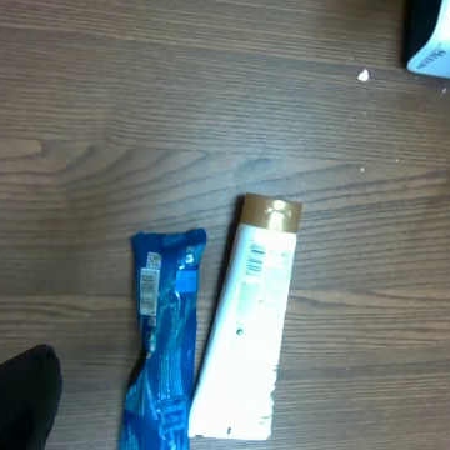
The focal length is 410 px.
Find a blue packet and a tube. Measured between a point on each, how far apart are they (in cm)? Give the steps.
Blue packet: at (168, 254), depth ≈ 31.8 cm
Tube: at (231, 406), depth ≈ 34.3 cm
Gap across the image ≈ 13.9 cm
Depth gap = 34.3 − 31.8 = 2.5 cm
Distance = √(gap across the image² + depth gap²) = √(13.9² + 2.5²) = 14.1 cm
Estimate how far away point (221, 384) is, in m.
0.338
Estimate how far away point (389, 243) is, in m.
0.394
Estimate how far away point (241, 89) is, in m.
0.359
